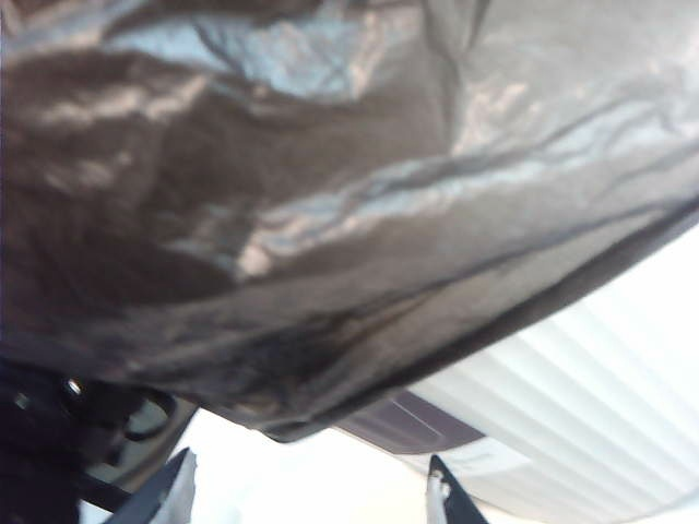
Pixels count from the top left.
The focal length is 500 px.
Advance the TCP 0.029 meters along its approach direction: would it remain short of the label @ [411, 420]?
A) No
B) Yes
B) Yes
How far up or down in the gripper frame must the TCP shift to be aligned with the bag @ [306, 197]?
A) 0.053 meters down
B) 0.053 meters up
B) 0.053 meters up
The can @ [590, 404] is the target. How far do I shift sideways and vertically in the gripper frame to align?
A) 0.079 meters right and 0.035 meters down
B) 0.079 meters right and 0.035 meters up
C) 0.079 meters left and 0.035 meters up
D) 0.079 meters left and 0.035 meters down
A) 0.079 meters right and 0.035 meters down
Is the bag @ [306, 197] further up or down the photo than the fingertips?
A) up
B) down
A) up
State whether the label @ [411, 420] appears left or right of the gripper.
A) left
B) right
B) right
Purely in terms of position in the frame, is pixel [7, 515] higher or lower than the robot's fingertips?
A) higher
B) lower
B) lower
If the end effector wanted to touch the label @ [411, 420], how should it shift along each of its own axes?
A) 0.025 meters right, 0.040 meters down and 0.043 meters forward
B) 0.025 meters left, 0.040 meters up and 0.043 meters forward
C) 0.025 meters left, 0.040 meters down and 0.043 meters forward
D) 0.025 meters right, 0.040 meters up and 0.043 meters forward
A) 0.025 meters right, 0.040 meters down and 0.043 meters forward
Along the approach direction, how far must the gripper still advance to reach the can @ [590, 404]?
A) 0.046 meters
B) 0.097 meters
A) 0.046 meters
